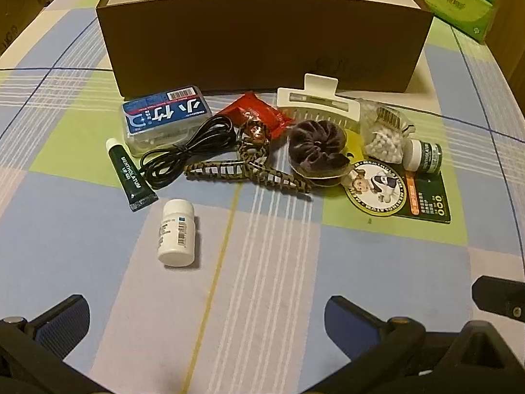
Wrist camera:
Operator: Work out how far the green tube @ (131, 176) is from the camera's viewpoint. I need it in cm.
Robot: I'd say 32.7 cm.
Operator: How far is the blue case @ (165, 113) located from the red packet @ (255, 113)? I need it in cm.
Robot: Approximately 9.1 cm.
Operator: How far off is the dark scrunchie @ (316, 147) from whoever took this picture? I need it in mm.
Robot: Its depth is about 305 mm.
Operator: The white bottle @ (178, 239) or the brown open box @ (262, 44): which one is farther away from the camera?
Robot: It would be the brown open box.
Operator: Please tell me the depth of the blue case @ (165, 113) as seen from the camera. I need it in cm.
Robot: The depth is 33.4 cm.
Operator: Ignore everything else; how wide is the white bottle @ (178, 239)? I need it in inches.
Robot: 1.1 in
